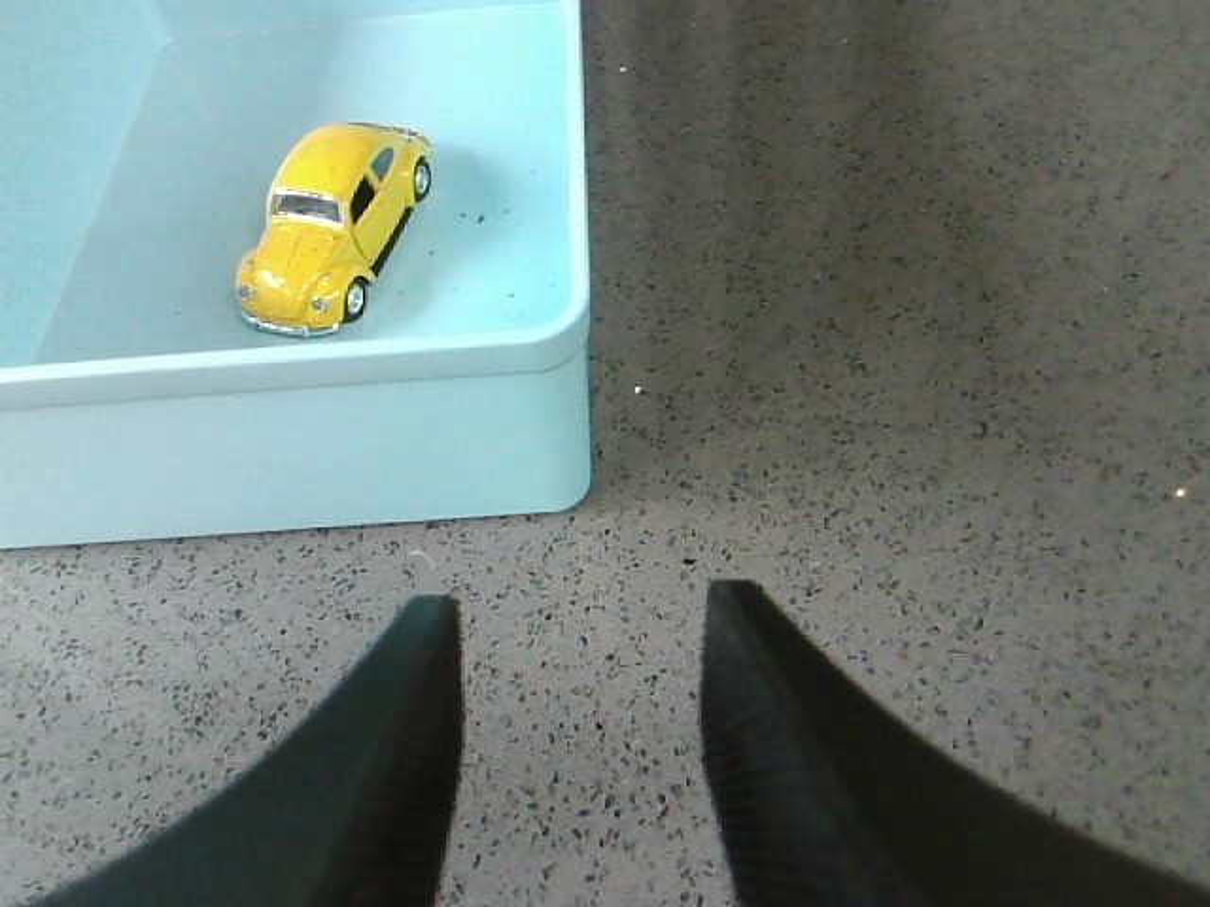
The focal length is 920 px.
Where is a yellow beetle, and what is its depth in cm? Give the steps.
Position in the image: (350, 184)
Endpoints: (274, 329), (383, 125)
Span in pixels = sqrt((383 - 274)**2 + (329 - 125)**2) = 231 px
Actual span ~ 9.3 cm
Depth = focal length * actual span / span in pixels = 920 * 9.3 / 231 = 37.0 cm
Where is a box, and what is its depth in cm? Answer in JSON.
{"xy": [157, 420], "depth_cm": 24.6}
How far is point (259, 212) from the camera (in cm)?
40.8
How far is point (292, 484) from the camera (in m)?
0.28
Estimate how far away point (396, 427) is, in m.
0.25
